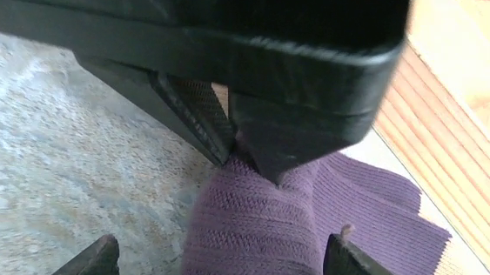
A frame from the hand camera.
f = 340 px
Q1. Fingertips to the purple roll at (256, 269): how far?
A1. ~1.0 cm

